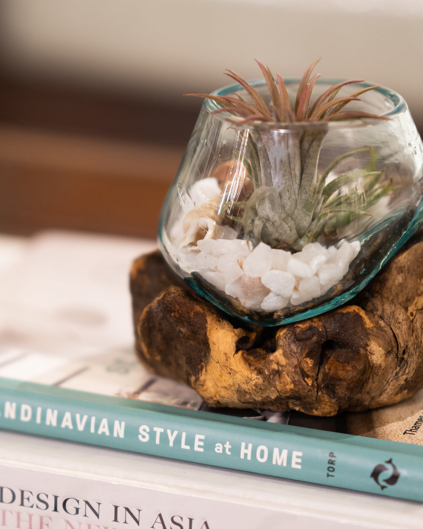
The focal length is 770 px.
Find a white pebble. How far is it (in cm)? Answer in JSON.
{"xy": [279, 282], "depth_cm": 32.4}
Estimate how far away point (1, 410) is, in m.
0.358
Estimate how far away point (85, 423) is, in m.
0.351
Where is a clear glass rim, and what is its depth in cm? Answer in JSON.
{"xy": [310, 125], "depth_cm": 31.3}
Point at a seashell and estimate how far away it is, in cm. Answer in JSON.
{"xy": [201, 221], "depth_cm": 33.8}
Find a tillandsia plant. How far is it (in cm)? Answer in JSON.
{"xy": [295, 163], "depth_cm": 32.1}
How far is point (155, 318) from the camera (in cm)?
37.8
